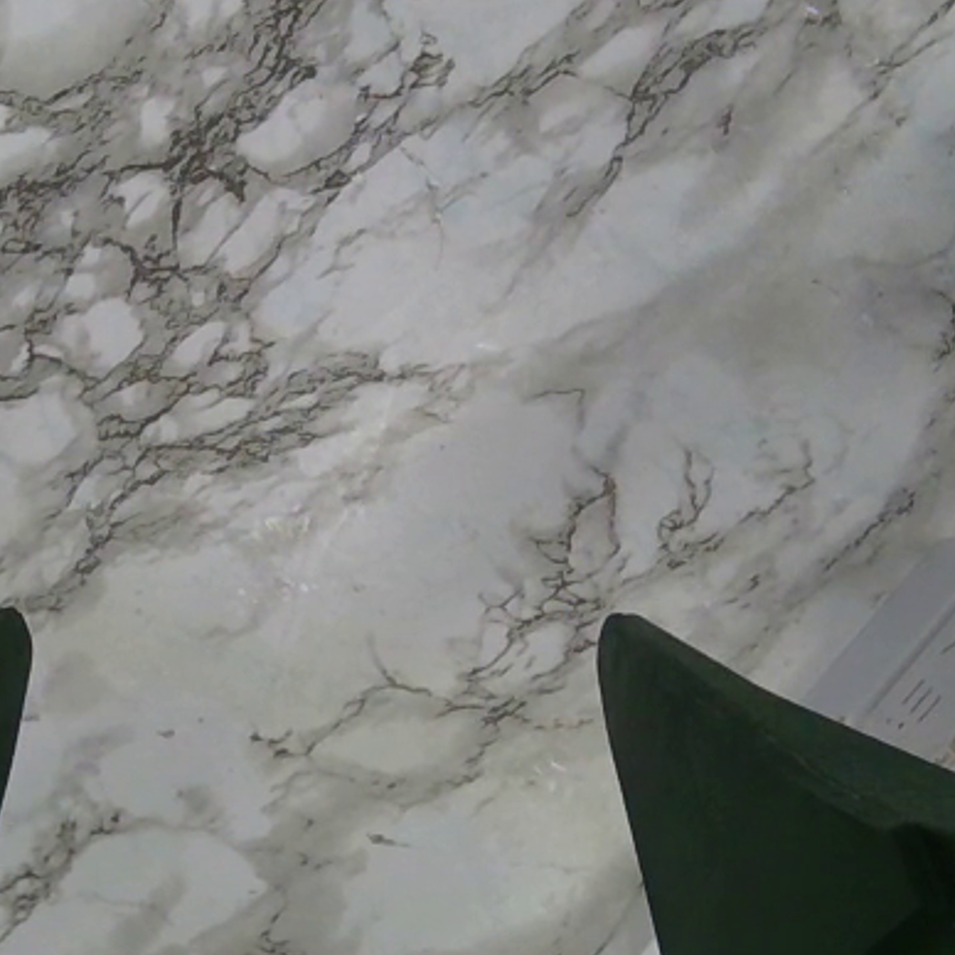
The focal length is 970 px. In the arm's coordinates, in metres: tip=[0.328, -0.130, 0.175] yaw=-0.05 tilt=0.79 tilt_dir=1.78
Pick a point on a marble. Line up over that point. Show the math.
Marble: pixel (316, 303)
Where the gripper would land: (461, 514)
Offset right in the image ≈ -0.046 m
Offset up in the image ≈ 0.066 m
Image right, in the arm's axes = (cos(yaw), sin(yaw)) = (cos(-0.05), sin(-0.05)) = (0.999, -0.050)
Image up, in the arm's axes = (-sin(yaw), cos(yaw)) = (0.050, 0.999)
Move = offset right * image right + offset up * image up = -0.046 * (0.999, -0.050) + 0.066 * (0.050, 0.999) = (-0.043, 0.068) m
New position = tip + move = (0.328, -0.130) + (-0.043, 0.068) = (0.285, -0.062) m
Distance to move = sqrt((-0.043)^2 + 0.068^2) = 0.080 m
Lined up already (within 0.02 m)? 0.080 >= 0.02, so no
